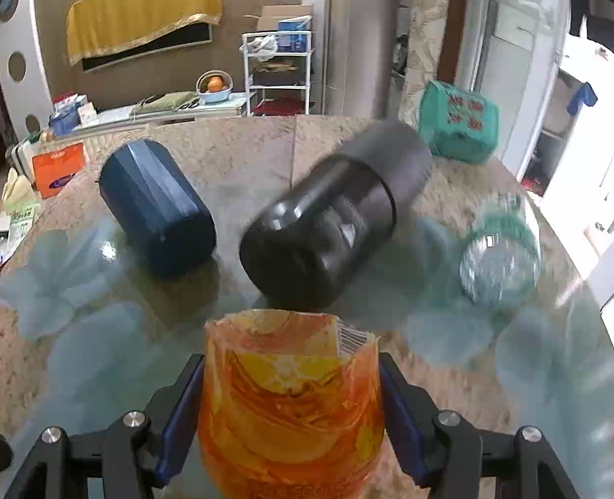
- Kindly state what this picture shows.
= The picture shows a gripper with an orange patterned object between its jaws above a table holding several household items in an indoor room.
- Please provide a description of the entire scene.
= A gripper is positioned over a speckled tabletop with a faded floral pattern, with an orange patterned object between its jaws. A dark blue cup-like object, a black cylindrical container, a clear greenish container and a green pack lie further back on the table. Behind the table are a white shelving rack, a yellow cloth and an open doorway area.
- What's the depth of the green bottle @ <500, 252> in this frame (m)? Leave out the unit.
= 0.179
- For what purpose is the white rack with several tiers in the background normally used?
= It is normally used for storing household items on its shelves.
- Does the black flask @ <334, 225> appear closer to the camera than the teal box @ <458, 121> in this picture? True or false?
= true
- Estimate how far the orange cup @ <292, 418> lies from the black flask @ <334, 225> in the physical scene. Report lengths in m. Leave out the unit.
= 0.120
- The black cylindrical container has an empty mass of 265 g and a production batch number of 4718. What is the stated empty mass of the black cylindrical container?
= The stated empty mass of the black cylindrical container is 265 g.
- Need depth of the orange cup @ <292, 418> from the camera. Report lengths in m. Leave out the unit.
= 0.069
